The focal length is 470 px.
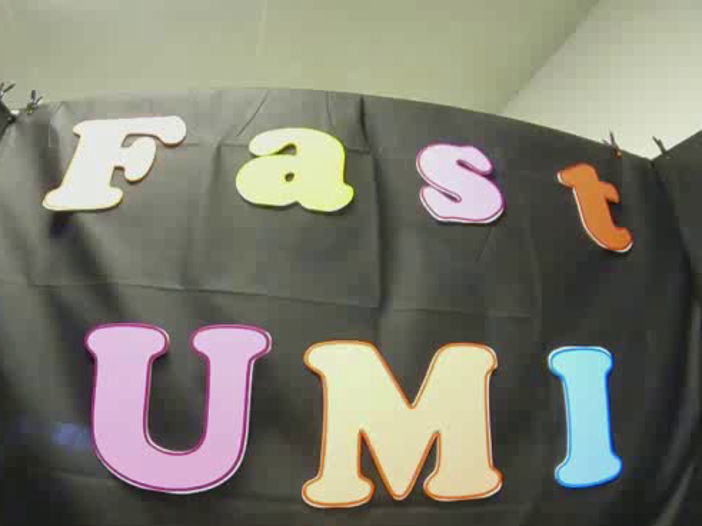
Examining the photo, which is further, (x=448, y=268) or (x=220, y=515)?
(x=448, y=268)

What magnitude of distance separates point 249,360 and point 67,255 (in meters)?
0.482

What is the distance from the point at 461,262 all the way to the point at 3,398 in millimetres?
959

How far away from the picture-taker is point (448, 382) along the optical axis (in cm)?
77.6

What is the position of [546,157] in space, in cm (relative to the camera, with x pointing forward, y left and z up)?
(116.1, -55.3, 34.7)

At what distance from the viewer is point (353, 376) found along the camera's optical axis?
751 millimetres

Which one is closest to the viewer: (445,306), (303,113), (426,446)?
(426,446)

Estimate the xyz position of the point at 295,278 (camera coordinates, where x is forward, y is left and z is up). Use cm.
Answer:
(86.3, 10.5, -3.2)

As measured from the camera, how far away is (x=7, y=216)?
84.4cm

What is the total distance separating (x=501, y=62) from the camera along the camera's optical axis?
104.57 inches

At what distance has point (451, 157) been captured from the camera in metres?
1.114

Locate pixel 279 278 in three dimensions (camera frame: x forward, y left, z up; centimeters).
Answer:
(85.8, 13.4, -3.2)

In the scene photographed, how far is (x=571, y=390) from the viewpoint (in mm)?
806

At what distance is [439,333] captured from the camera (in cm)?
83.6

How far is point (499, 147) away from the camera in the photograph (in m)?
1.163

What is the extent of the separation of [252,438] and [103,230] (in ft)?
1.921

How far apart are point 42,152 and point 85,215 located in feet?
1.044

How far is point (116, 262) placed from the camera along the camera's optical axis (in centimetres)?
82.9

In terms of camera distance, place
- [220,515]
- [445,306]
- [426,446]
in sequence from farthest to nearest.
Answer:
[445,306] → [426,446] → [220,515]

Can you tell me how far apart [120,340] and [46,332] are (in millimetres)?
170

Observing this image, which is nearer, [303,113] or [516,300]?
[516,300]

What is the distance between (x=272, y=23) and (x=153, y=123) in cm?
175.4

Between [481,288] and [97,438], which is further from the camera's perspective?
[481,288]
